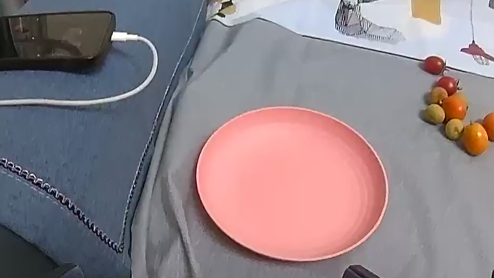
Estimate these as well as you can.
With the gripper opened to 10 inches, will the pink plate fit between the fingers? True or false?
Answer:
true
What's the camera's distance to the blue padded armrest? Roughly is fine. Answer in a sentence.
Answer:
From where the picture was taken, the blue padded armrest is about 11 inches away.
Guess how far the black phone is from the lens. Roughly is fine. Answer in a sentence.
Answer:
The range from the camera to the black phone is 12 inches.
